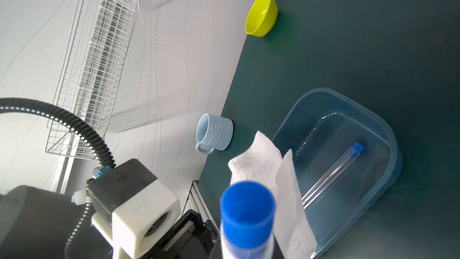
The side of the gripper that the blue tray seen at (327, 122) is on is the right.
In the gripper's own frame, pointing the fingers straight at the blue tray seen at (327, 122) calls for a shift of 0.144 meters right and 0.037 meters down.
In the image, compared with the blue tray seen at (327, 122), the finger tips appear lower.
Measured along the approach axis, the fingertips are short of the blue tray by 0.231 meters.
